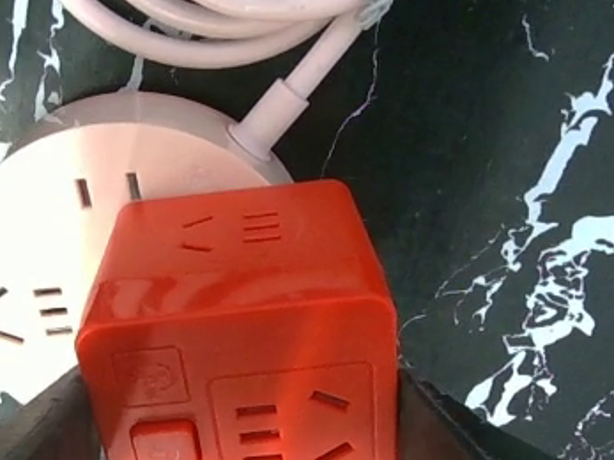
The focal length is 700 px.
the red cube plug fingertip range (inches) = 1
